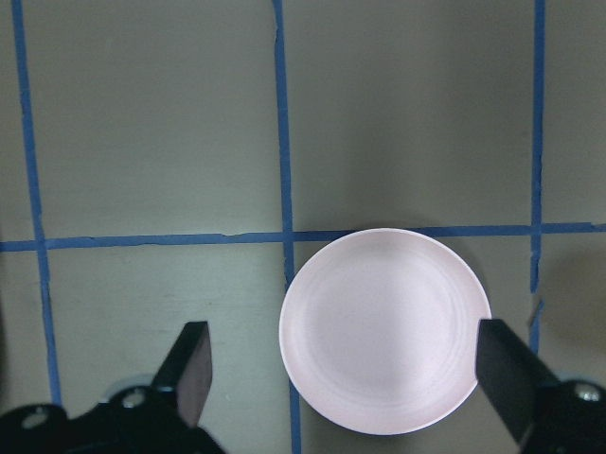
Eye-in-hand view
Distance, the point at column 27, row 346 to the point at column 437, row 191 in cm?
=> Approx. 43.1 cm.
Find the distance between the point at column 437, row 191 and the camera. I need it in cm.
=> Approx. 42.6 cm.
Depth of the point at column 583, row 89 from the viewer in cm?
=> Approx. 41.8 cm.
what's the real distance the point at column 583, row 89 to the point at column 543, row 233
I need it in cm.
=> Approx. 14.1 cm.
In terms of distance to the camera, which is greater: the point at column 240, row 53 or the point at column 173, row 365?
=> The point at column 240, row 53.
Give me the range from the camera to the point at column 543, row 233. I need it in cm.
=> Approx. 43.1 cm.
